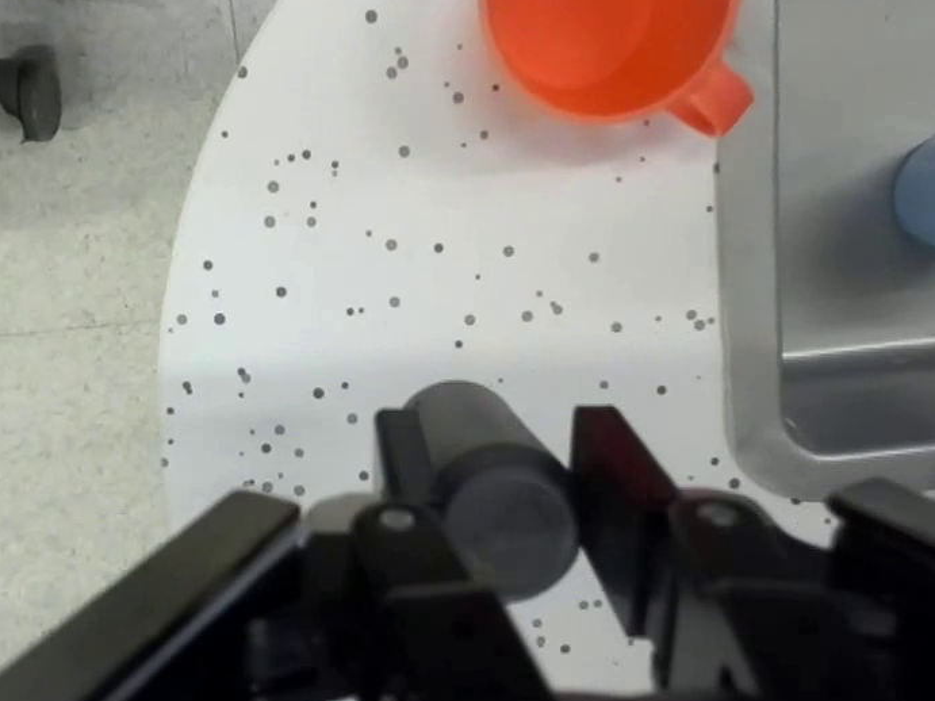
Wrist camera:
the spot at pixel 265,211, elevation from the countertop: 0 centimetres
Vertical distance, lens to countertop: 27 centimetres
